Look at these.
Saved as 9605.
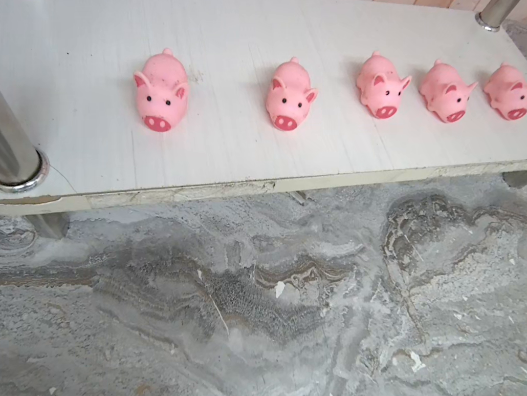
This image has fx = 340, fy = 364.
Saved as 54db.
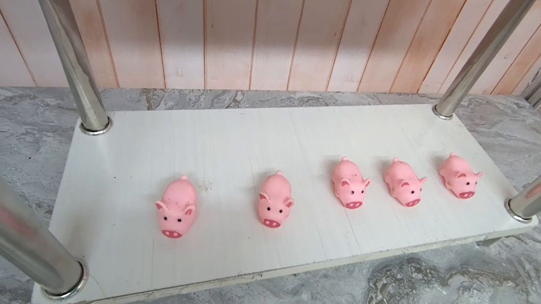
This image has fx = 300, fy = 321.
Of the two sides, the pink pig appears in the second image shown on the left.
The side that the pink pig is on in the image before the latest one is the left.
